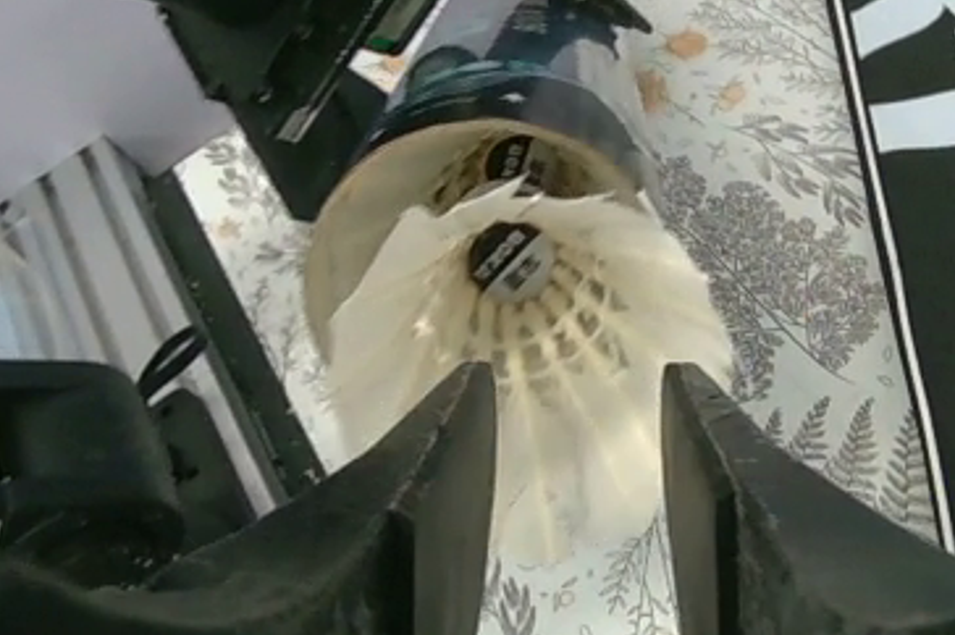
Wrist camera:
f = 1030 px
From the end effector fingertips to the white shuttlecock at 575,295 it is four centimetres.
